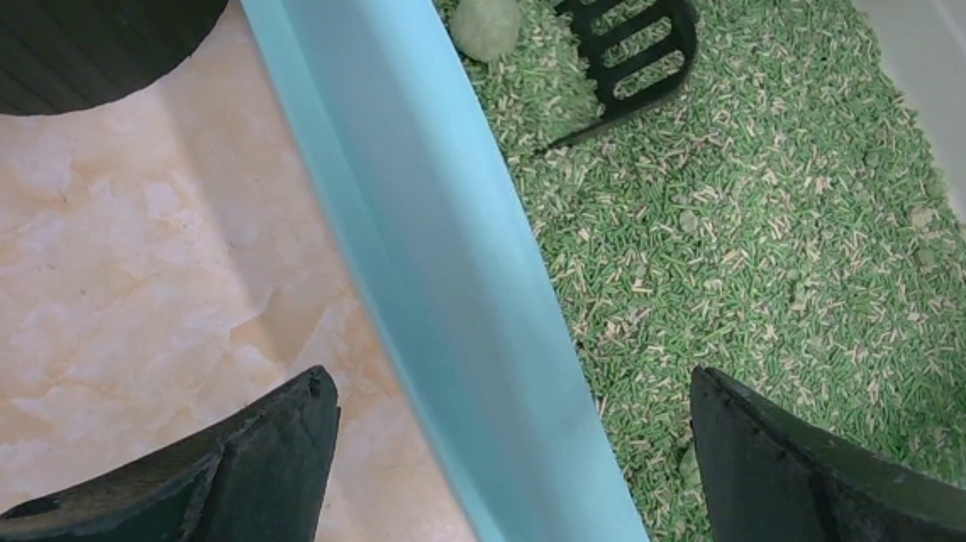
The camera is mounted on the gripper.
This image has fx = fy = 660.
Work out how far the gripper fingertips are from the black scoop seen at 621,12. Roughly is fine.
201 mm

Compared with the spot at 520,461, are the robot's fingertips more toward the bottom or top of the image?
top

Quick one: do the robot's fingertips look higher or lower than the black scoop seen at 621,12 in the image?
lower

